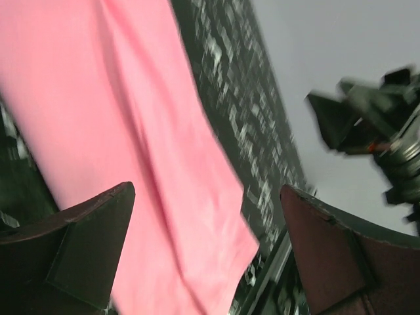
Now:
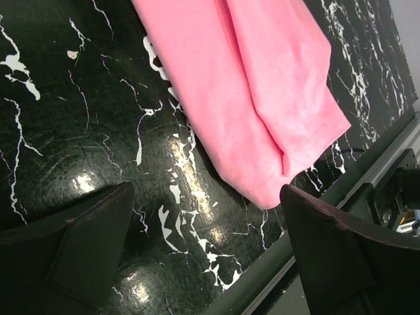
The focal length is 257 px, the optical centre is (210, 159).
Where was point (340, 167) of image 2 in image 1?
[250, 281]
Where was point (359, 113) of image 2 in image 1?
[265, 220]
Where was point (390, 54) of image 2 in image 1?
[286, 153]
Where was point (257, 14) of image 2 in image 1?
[183, 182]
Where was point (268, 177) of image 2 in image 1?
out of view
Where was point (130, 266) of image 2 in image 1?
out of view
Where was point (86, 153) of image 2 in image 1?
out of view
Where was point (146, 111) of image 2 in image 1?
out of view
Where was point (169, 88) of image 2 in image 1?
hidden
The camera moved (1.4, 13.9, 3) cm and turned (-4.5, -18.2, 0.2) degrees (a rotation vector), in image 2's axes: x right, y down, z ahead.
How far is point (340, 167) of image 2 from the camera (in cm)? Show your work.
Same point in image 1: (250, 281)
Lens distortion: small
Without the rotation = (250, 281) rotated by (4.5, 18.2, -0.2) degrees = (338, 268)
Disparity in y = 268 - 167 = 101 px
Pixels from centre = 268 - 159 = 109 px
Depth = (focal length · move down - pixels from centre · move ahead) / disparity = (257 · 13.9 - 109 · 3) / 101 = (3572.3 - 327) / 101 = 3245.3 / 101 = 32.1 cm
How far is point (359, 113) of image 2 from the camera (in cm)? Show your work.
Same point in image 1: (265, 220)
Lens distortion: small
Without the rotation = (265, 220) rotated by (4.5, 18.2, -0.2) degrees = (358, 205)
Disparity in y = 205 - 113 = 92 px
Pixels from centre = 205 - 159 = 46 px
Depth = (focal length · move down - pixels from centre · move ahead) / disparity = (257 · 13.9 - 46 · 3) / 92 = (3572.3 - 138) / 92 = 3434.3 / 92 = 37.3 cm
